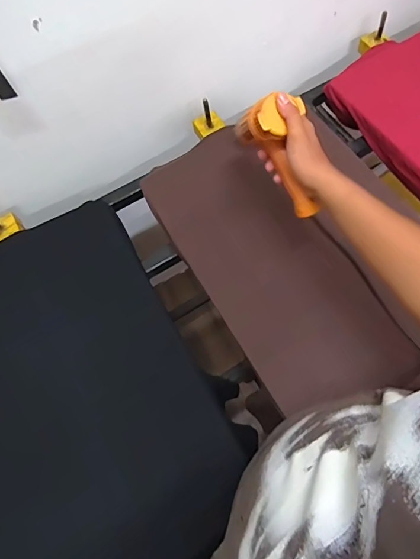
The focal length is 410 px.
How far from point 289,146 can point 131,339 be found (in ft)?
1.322

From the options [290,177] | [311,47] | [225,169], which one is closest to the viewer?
[290,177]

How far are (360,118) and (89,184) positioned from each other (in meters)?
0.729

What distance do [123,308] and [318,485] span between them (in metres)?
0.433

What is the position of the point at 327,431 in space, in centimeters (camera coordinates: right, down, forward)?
(11.7, 14.9, 41.7)

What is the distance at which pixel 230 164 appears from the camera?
0.749 m

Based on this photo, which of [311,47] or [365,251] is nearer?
[365,251]

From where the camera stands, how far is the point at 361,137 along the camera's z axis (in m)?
0.898

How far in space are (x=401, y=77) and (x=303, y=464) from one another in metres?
0.763

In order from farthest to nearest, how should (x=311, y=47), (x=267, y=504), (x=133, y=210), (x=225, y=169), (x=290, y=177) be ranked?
(x=311, y=47) > (x=133, y=210) > (x=225, y=169) > (x=290, y=177) > (x=267, y=504)

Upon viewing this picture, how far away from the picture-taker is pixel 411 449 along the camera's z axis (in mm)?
276

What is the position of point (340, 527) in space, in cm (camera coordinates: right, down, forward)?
(9.4, 17.6, 30.8)

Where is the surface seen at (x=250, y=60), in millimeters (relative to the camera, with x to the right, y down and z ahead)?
(106, -573, 1000)

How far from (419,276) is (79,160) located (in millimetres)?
911

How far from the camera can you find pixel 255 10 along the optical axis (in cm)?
91.1

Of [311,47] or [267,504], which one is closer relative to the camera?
[267,504]

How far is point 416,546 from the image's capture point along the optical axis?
0.747 feet

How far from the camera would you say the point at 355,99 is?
840 mm

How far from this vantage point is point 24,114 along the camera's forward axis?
874 mm

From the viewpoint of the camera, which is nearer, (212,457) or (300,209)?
(300,209)

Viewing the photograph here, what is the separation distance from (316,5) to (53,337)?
92.7 cm

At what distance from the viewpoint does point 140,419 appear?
69.6cm

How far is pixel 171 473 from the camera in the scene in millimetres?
677
